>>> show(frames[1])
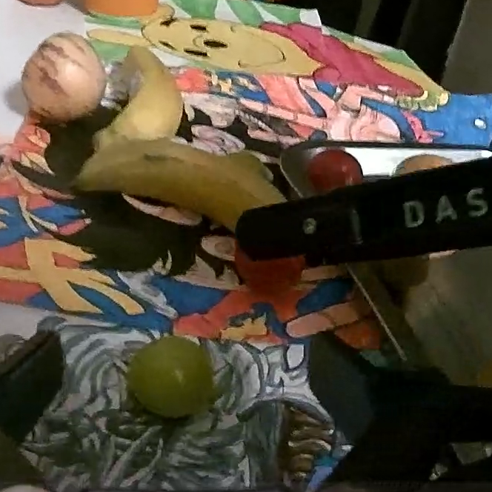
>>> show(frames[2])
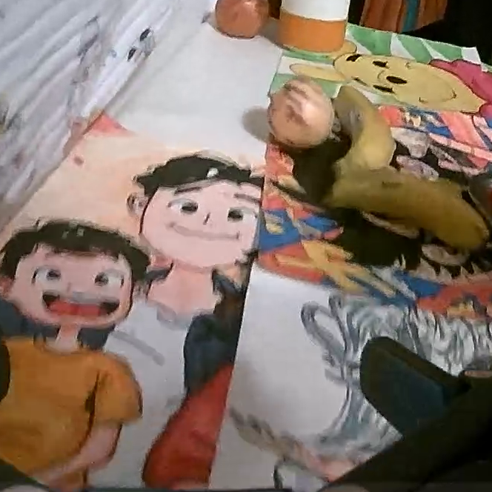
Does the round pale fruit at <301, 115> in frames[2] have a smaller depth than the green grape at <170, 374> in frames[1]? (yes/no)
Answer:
no
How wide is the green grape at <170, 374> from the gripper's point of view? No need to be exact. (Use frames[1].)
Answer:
about 3 cm
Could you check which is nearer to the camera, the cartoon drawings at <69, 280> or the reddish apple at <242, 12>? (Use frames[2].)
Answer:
the cartoon drawings
